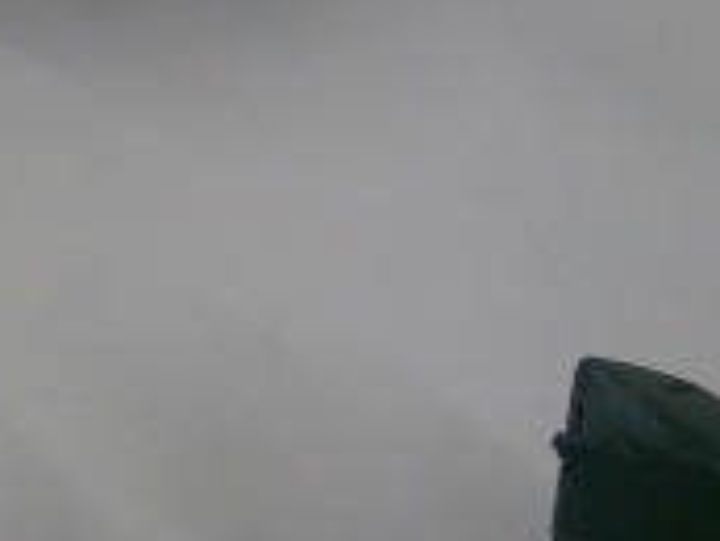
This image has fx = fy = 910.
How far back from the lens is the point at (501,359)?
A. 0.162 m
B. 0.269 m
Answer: A
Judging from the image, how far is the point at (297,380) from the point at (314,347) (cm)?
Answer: 0.8 cm
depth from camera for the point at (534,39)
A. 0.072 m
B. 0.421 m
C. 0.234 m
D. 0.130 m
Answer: C
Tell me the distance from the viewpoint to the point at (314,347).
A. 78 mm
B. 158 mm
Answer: B
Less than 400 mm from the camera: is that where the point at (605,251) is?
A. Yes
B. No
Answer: A
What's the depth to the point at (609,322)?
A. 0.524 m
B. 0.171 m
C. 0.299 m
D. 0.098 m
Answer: B
